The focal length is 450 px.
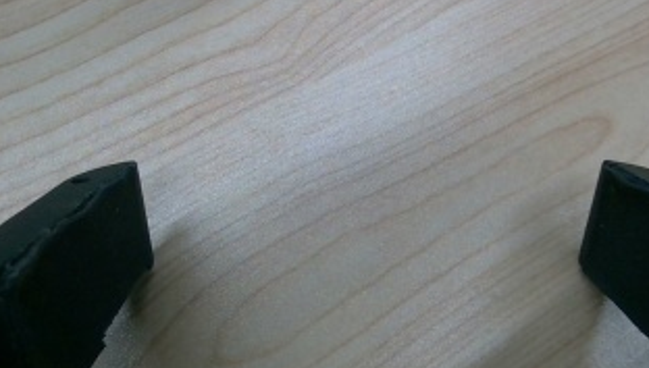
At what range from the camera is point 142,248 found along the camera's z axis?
0.085m

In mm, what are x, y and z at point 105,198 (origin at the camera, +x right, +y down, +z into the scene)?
(-35, 2, 73)

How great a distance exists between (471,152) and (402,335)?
1.80 inches

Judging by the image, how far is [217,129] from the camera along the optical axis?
0.110 metres

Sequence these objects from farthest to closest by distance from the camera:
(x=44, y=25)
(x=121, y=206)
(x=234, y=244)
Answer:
(x=44, y=25)
(x=234, y=244)
(x=121, y=206)

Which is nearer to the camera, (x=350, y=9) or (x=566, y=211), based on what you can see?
(x=566, y=211)

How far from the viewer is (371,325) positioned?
9.2 centimetres

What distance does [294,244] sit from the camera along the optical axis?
0.324 ft

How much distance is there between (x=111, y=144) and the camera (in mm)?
109

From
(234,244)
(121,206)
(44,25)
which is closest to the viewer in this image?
(121,206)

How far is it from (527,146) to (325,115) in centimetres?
4.9

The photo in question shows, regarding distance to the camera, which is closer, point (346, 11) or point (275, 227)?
point (275, 227)

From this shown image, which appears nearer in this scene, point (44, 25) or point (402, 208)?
point (402, 208)

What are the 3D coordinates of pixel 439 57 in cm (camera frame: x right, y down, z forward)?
(3.0, -3.3, 11.8)

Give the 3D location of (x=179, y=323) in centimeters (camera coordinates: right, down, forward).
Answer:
(-3.0, 2.9, 9.3)

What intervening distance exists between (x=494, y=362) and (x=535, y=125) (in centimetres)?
5.7

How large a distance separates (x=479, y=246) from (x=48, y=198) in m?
0.082

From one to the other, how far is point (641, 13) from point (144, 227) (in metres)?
0.140

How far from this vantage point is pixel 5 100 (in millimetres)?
114

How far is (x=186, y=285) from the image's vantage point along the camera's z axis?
0.096 m

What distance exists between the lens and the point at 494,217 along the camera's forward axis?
100mm

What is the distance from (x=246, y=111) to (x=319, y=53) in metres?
0.025

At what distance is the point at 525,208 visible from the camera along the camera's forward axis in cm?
10.1
